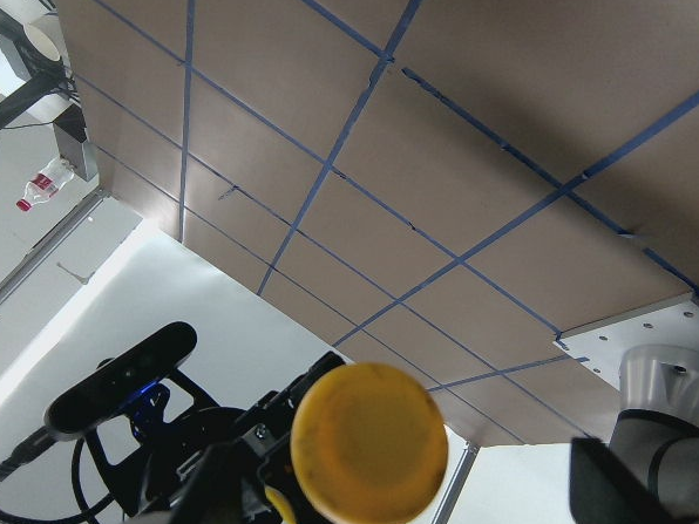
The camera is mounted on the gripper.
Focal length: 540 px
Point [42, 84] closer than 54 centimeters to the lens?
no
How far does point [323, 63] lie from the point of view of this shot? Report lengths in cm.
62.1 centimeters
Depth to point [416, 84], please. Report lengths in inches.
22.6 inches
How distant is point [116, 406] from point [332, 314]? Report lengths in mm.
972 millimeters
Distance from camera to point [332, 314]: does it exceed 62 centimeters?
yes
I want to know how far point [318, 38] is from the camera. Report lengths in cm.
59.3 centimeters
